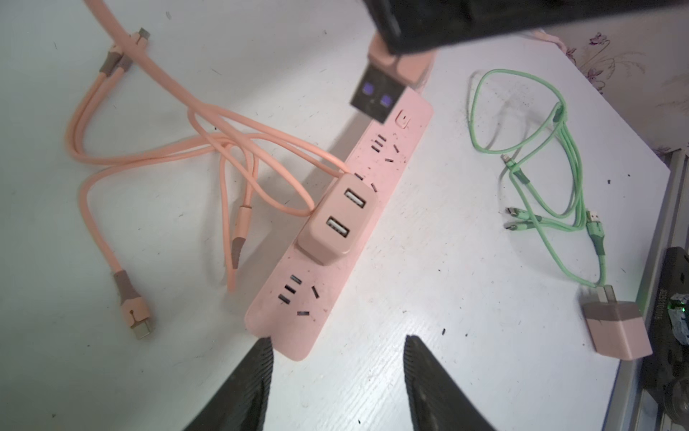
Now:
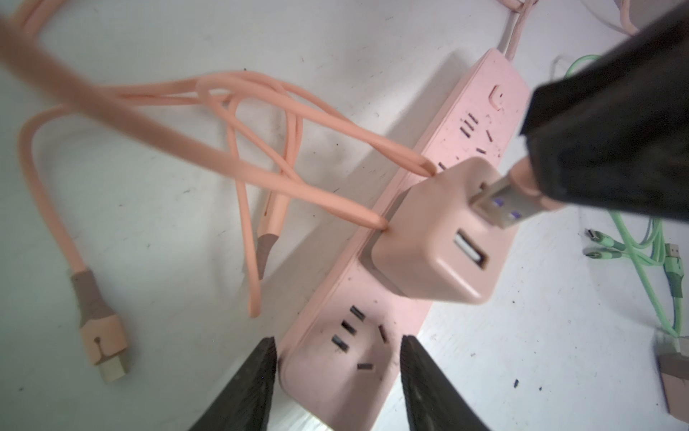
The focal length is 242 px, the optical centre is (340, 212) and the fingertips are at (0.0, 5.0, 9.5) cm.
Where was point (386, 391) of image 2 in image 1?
[319, 328]
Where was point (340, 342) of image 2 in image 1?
[284, 298]
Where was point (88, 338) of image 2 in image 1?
[126, 311]
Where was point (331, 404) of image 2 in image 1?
[279, 337]
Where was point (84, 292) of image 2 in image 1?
[121, 284]
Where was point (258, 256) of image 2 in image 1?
[232, 253]
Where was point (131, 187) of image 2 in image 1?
[145, 216]
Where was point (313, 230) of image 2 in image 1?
[271, 232]
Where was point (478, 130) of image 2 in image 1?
[387, 146]
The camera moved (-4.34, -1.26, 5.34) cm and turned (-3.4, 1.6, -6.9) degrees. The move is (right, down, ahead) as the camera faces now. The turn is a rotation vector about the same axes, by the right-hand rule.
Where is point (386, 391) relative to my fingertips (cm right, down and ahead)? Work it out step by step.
Same point in image 1: (319, 328)
Lens distortion: small
With the camera's turn undone = (319, 328) rotated by (3.4, -1.6, 6.9) degrees = (300, 308)
Shift in x = 300 − 386 = -86 px
Pixels from centre = 300 − 340 = -40 px
Depth = (focal length × move right − pixels from centre × move ahead) ÷ shift = (242 × (-4.34) − (-40) × 5.34) ÷ (-86) = (-1050.28 − (-213.6)) ÷ (-86) = -836.68 ÷ (-86) = 9.7 cm
Right of the camera ≈ 1.9 cm
Down from the camera ≈ 6.7 cm
Offset = (right, down, depth) − fingertips = (1.9, 6.7, 9.7) − (0.0, 5.0, 9.5) = (1.9, 1.7, 0.2) cm
Between the fingers? maybe
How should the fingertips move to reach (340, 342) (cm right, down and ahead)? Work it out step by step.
Same point in image 1: (284, 298)
Lens distortion: small
With the camera's turn undone = (284, 298) rotated by (3.4, -1.6, 6.9) degrees = (269, 275)
Shift in x = 269 − 340 = -71 px
Pixels from centre = 269 − 340 = -71 px
Depth = (focal length × move right − pixels from centre × move ahead) ÷ shift = (242 × (-4.34) − (-71) × 5.34) ÷ (-71) = (-1050.28 − (-379.14)) ÷ (-71) = -671.14 ÷ (-71) = 9.5 cm
Right of the camera ≈ 0.0 cm
Down from the camera ≈ 4.8 cm
Offset = (right, down, depth) − fingertips = (0.0, 4.8, 9.5) − (0.0, 5.0, 9.5) = (0.0, -0.2, 0.0) cm
Between the fingers? yes
